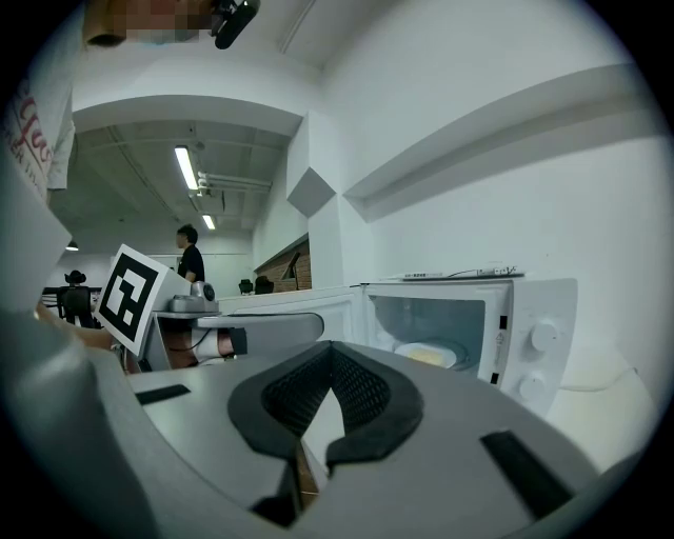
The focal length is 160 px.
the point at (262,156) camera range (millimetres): 2277
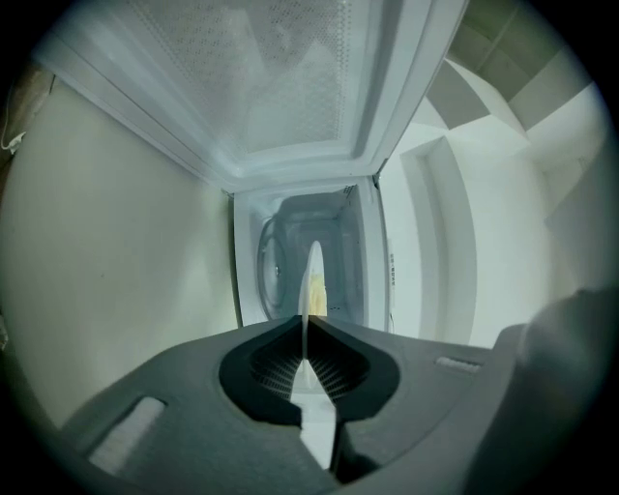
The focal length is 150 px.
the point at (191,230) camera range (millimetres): 158
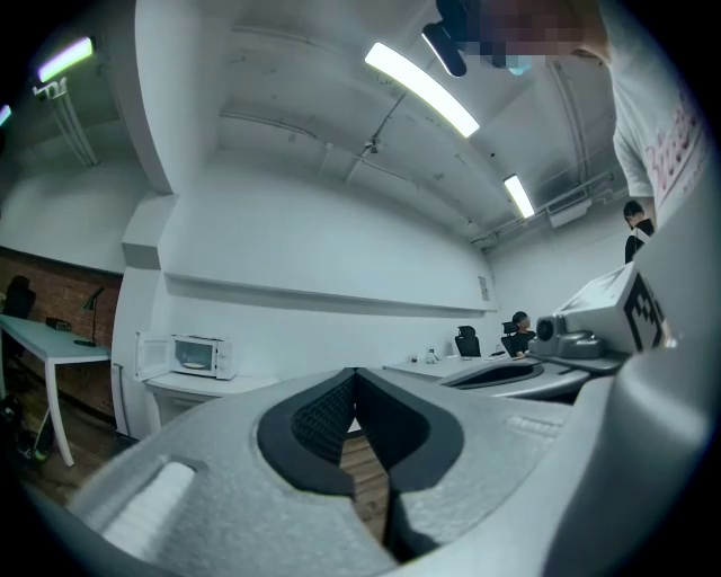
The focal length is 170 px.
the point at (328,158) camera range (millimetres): 1818
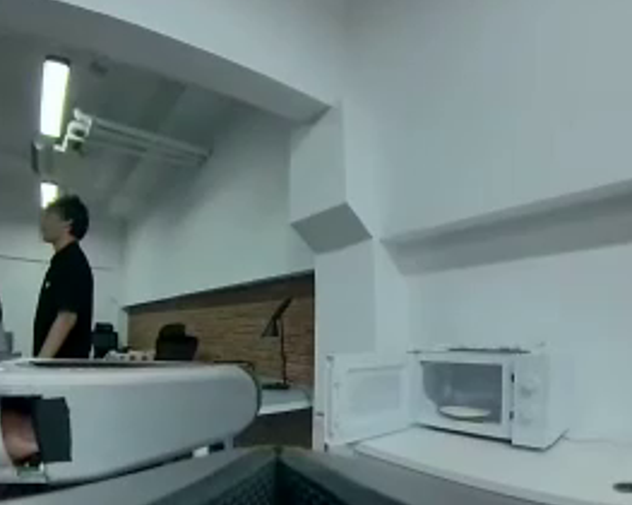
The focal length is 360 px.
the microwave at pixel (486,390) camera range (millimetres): 1197
